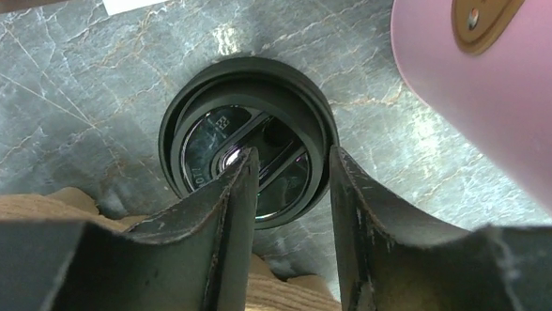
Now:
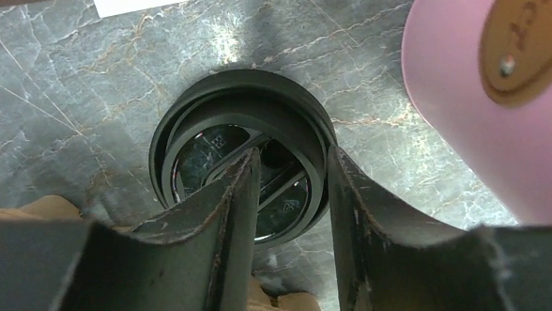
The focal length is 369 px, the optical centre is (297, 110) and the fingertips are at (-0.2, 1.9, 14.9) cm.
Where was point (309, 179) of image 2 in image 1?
[309, 155]
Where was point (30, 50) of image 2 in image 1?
[46, 49]
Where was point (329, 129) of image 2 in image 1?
[326, 109]
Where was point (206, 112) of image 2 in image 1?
[209, 95]
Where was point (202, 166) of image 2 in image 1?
[208, 147]
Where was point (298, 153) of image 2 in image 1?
[297, 129]
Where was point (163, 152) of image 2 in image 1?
[172, 138]
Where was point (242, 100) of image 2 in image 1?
[243, 82]
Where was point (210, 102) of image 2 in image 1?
[213, 87]
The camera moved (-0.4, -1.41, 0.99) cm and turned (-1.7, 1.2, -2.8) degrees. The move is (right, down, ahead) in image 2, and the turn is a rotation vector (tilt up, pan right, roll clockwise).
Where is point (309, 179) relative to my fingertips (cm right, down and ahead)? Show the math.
In image 1: (309, 155)
Lens distortion: small
Corrected for the turn = (309, 155) rotated by (1.7, -1.2, 2.8) degrees = (299, 144)
Disparity in y = 144 − 179 = -35 px
Pixels from centre = 144 − 110 = 34 px
Depth = (focal length × move down − pixels from centre × move ahead) / disparity = (369 × (-1.41) − 34 × 0.99) / (-35) = (-520.29 − 33.66) / (-35) = -553.95 / (-35) = 15.8 cm
Right of the camera = (x − centre x) × depth / focal length = (309 − 297) × 15.8 / 369 = 0.5 cm
Down from the camera = (y − centre y) × depth / focal length = (179 − 110) × 15.8 / 369 = 3.0 cm
Offset = (right, down, depth) − fingertips = (0.5, 3.0, 15.8) − (-0.2, 1.9, 14.9) = (0.7, 1.1, 0.9) cm
Between the fingers? maybe
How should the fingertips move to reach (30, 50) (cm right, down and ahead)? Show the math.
In image 1: (46, 49)
Lens distortion: small
Corrected for the turn = (46, 49) rotated by (1.7, -1.2, 2.8) degrees = (37, 24)
Disparity in y = 24 − 50 = -26 px
Pixels from centre = 24 − 110 = -86 px
Depth = (focal length × move down − pixels from centre × move ahead) / disparity = (369 × (-1.41) − (-86) × 0.99) / (-26) = (-520.29 − (-85.14)) / (-26) = -435.15 / (-26) = 16.7 cm
Right of the camera ≈ -12.3 cm
Down from the camera ≈ -2.8 cm
Offset = (right, down, depth) − fingertips = (-12.3, -2.8, 16.7) − (-0.2, 1.9, 14.9) = (-12.1, -4.7, 1.8) cm
Between the fingers? no
